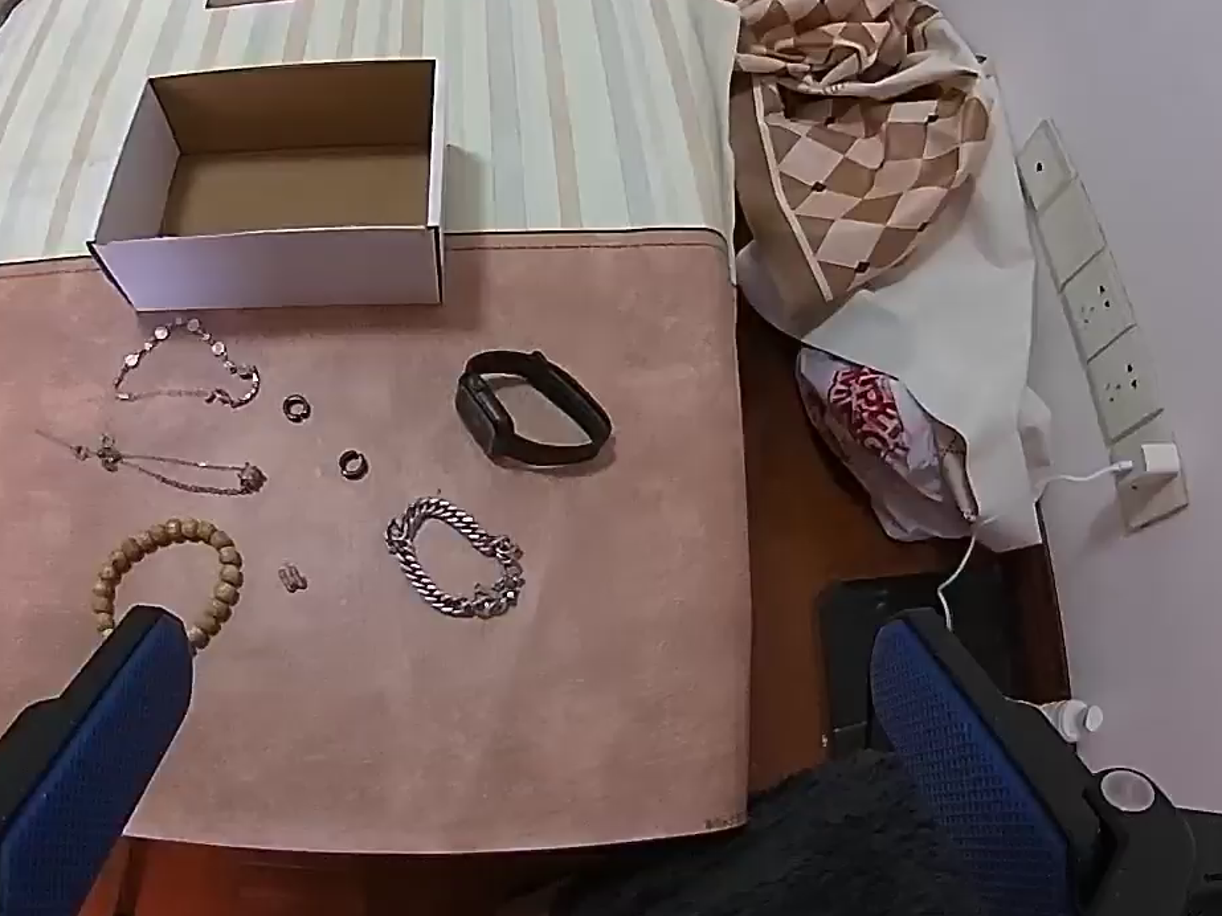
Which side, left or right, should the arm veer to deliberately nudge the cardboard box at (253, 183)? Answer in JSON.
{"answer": "left"}
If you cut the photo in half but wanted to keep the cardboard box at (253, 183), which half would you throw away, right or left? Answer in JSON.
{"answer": "right"}
